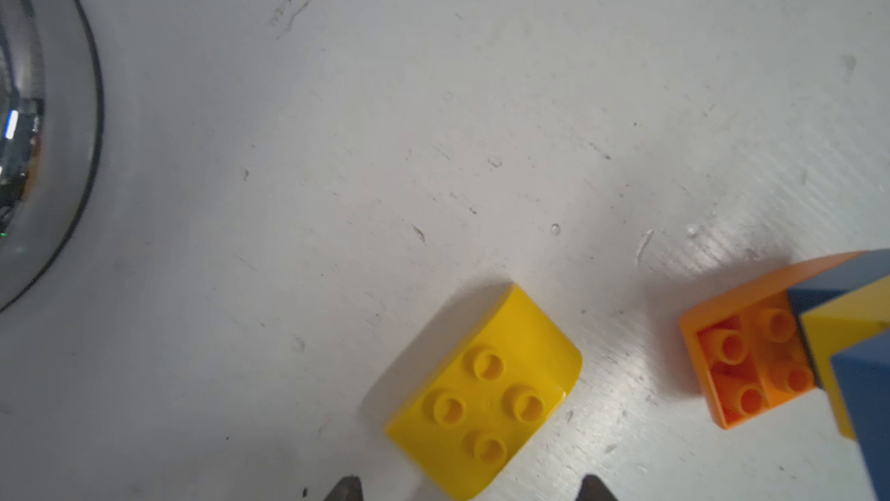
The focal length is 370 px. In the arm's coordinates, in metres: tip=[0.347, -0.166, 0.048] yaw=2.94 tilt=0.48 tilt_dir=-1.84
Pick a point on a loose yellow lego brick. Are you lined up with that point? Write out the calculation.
Loose yellow lego brick: pixel (486, 396)
Where the gripper would land: (445, 459)
Offset right in the image: about 0.012 m
Offset up in the image: about 0.017 m
Image right, in the arm's axes = (cos(yaw), sin(yaw)) = (cos(2.94), sin(2.94)) = (-0.980, 0.200)
Image up, in the arm's axes = (-sin(yaw), cos(yaw)) = (-0.200, -0.980)
Move = offset right * image right + offset up * image up = 0.012 * (-0.980, 0.200) + 0.017 * (-0.200, -0.980) = (-0.015, -0.014) m
New position = tip + move = (0.347, -0.166) + (-0.015, -0.014) = (0.332, -0.180) m
Length of the move = sqrt((-0.015)^2 + (-0.014)^2) = 0.021 m
Lined up (within 0.02 m)? 0.021 >= 0.02, so no
